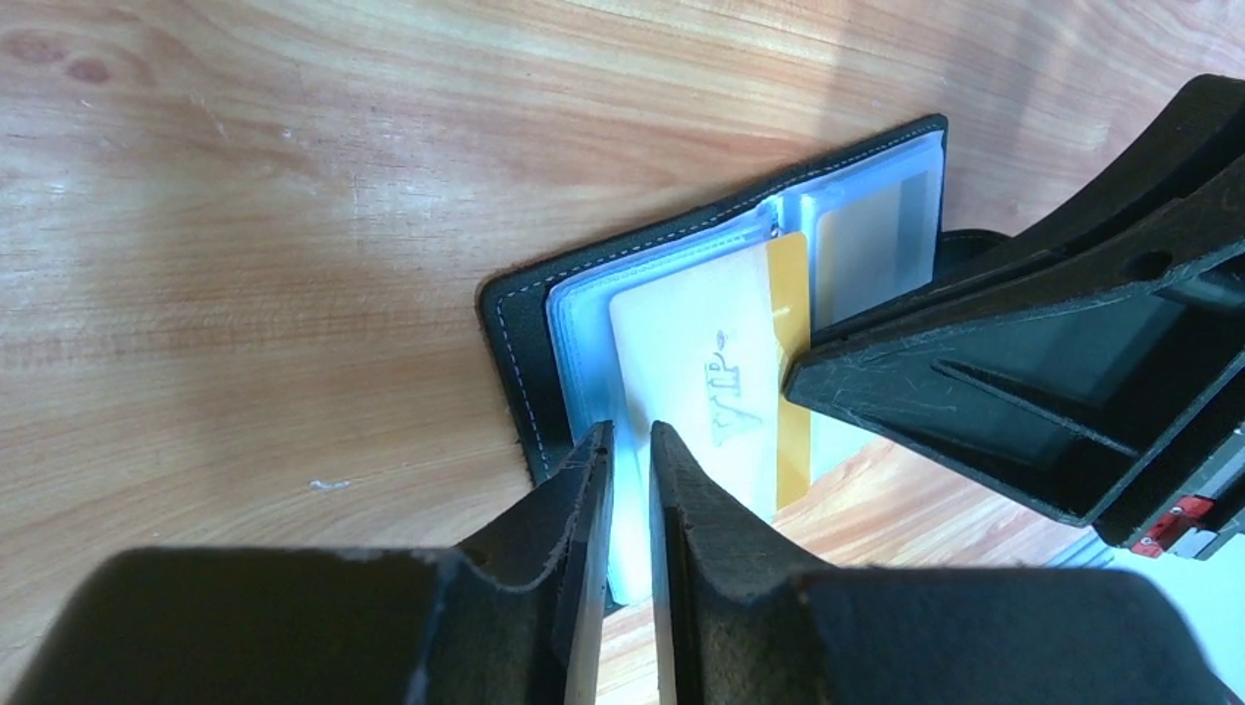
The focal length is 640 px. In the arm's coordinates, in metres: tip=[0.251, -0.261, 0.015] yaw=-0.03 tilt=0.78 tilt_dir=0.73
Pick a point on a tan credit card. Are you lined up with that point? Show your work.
Tan credit card: at (711, 323)
Spot straight below the gripper: (603, 416)
Error right in the picture ≈ 0.023 m
Error up in the picture ≈ 0.023 m
Picture right, in the arm's axes = (cos(yaw), sin(yaw)) = (cos(-0.03), sin(-0.03)) = (1.000, -0.030)
Picture up, in the arm's axes = (-sin(yaw), cos(yaw)) = (0.030, 1.000)
Move = error right · picture right + error up · picture up = 0.023 · (1.000, -0.030) + 0.023 · (0.030, 1.000) = (0.024, 0.022) m
Goal = tip + move = (0.251, -0.261) + (0.024, 0.022) = (0.275, -0.239) m
Length of the move = √(0.024² + 0.022²) = 0.033 m
Lined up (within 0.02 m)? 0.033 ≥ 0.02, so no
